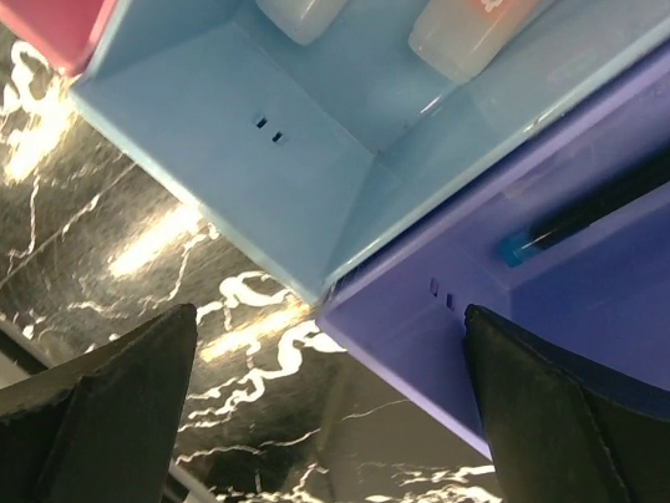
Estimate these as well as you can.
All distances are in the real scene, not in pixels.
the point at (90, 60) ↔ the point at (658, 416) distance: 12 cm.
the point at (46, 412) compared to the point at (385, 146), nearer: The point at (46, 412).
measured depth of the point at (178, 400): 13 cm.
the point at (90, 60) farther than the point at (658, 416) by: 4 cm.
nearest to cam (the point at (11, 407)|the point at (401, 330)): The point at (11, 407).
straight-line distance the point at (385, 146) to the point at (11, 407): 13 cm.
